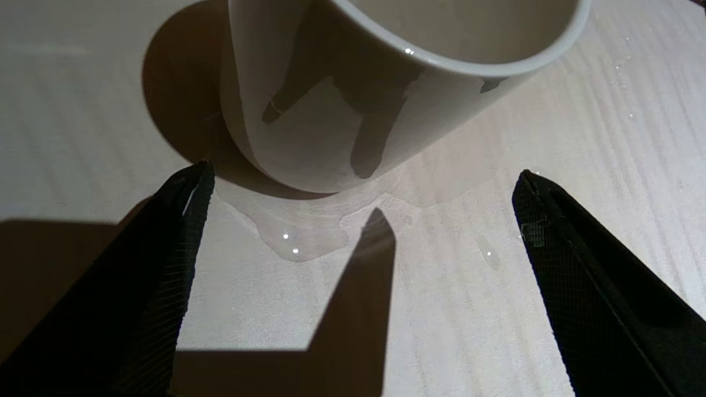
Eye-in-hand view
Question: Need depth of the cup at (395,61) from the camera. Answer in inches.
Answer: 3.4in

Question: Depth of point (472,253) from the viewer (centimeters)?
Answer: 20.7cm

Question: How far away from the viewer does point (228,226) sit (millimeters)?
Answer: 172mm

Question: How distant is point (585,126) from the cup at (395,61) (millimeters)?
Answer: 204mm

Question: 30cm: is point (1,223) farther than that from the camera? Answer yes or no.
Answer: no

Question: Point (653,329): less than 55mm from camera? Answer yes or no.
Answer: no

